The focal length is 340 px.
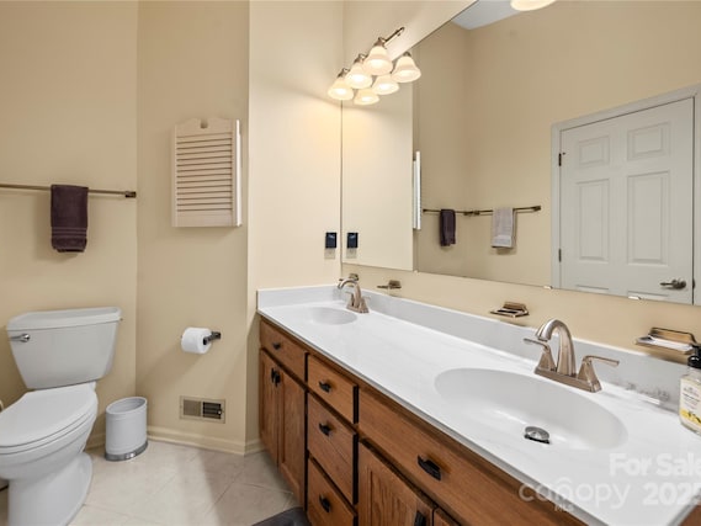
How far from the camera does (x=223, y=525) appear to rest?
4.49 ft

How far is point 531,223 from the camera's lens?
114 cm

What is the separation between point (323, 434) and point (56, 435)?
104cm

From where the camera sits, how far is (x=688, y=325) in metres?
0.83

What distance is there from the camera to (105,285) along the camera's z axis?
1890 millimetres

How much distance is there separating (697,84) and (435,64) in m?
0.95

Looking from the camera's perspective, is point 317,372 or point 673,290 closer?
point 673,290

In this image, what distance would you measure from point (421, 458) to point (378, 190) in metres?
1.41

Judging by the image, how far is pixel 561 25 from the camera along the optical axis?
1.06m

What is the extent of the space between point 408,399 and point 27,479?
1.57 m

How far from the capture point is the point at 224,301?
182cm

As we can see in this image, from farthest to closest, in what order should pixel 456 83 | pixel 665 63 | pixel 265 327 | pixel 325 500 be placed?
pixel 265 327, pixel 456 83, pixel 325 500, pixel 665 63

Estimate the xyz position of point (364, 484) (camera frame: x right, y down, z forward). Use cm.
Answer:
(4, 63, 96)

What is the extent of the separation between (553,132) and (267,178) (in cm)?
133

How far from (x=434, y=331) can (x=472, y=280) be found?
269 millimetres

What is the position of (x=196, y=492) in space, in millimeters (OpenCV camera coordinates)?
(-720, 1068, 1550)

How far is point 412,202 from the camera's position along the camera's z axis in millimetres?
1654

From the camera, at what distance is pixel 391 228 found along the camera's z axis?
1819mm

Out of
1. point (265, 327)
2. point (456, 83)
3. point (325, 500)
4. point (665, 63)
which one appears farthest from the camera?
point (265, 327)

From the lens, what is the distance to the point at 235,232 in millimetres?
1792

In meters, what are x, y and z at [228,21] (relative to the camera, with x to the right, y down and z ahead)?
(-0.66, -1.29, 1.79)

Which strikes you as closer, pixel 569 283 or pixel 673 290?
pixel 673 290

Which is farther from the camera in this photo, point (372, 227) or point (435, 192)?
point (372, 227)
